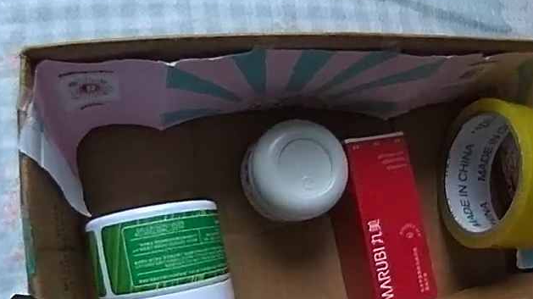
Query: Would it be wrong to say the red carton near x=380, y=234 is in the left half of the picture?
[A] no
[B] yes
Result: [B] yes
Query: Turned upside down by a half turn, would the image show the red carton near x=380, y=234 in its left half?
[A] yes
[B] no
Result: [A] yes
